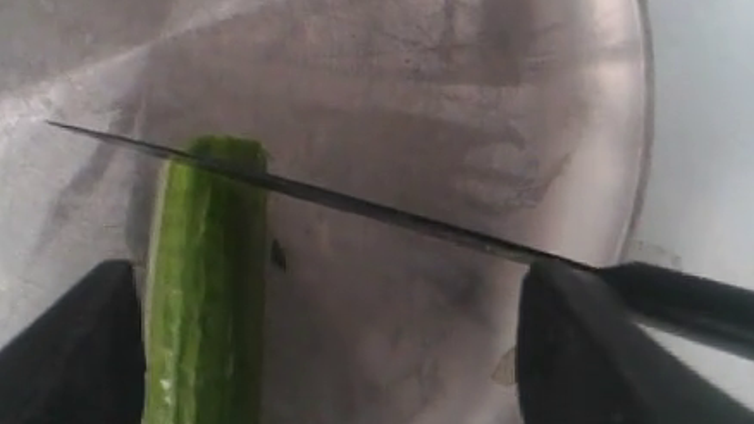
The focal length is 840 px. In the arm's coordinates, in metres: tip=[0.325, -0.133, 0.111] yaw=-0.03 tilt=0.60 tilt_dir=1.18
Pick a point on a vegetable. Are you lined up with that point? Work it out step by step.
Vegetable: pixel (200, 361)
Where the gripper would land if lowered straight down: (258, 303)
Offset right in the picture ≈ -0.013 m
Offset up in the picture ≈ -0.010 m
Picture right, in the arm's axes = (cos(yaw), sin(yaw)) = (cos(-0.03), sin(-0.03)) = (1.000, -0.030)
Picture up, in the arm's axes = (-sin(yaw), cos(yaw)) = (0.030, 1.000)
Move = offset right * picture right + offset up * picture up = -0.013 * (1.000, -0.030) + (-0.010) * (0.030, 1.000) = (-0.013, -0.010) m
Target = tip + move = (0.325, -0.133) + (-0.013, -0.010) = (0.312, -0.143) m
Distance to move = sqrt((-0.013)^2 + (-0.010)^2) = 0.016 m
Lined up (within 0.02 m)? 0.016 < 0.02, so yes
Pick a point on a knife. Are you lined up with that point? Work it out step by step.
Knife: pixel (376, 212)
Where the gripper would land if lowered straight down: (258, 303)
Offset right in the picture ≈ 0.031 m
Offset up in the picture ≈ 0.021 m
Picture right, in the arm's axes = (cos(yaw), sin(yaw)) = (cos(-0.03), sin(-0.03)) = (1.000, -0.030)
Picture up, in the arm's axes = (-sin(yaw), cos(yaw)) = (0.030, 1.000)
Move = offset right * picture right + offset up * picture up = 0.031 * (1.000, -0.030) + 0.021 * (0.030, 1.000) = (0.032, 0.020) m
Target = tip + move = (0.325, -0.133) + (0.032, 0.020) = (0.357, -0.113) m
Distance to move = sqrt(0.032^2 + 0.020^2) = 0.038 m
Lined up (within 0.02 m)? 0.038 >= 0.02, so no
